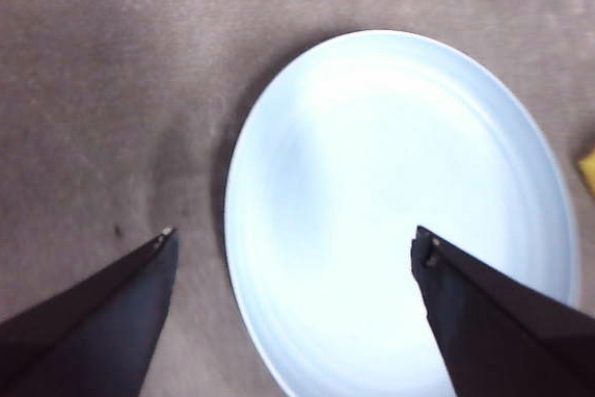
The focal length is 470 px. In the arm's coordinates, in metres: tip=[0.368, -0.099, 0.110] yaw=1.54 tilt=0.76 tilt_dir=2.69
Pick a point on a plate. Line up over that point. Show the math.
Plate: at (383, 134)
Spot straight below the gripper: (231, 264)
Gap right in the image ≈ 0.085 m
Gap up in the image ≈ 0.073 m
Image right, in the arm's axes = (cos(yaw), sin(yaw)) = (cos(1.54), sin(1.54)) = (0.031, 1.000)
Image up, in the arm's axes = (-sin(yaw), cos(yaw)) = (-1.000, 0.031)
Move = gap right * image right + gap up * image up = 0.085 * (0.031, 1.000) + 0.073 * (-1.000, 0.031) = (-0.070, 0.087) m
Goal = tip + move = (0.368, -0.099) + (-0.070, 0.087) = (0.298, -0.012) m
Length of the move = sqrt((-0.070)^2 + 0.087^2) = 0.112 m
Lined up to begin with (within 0.02 m)? 0.112 >= 0.02, so no
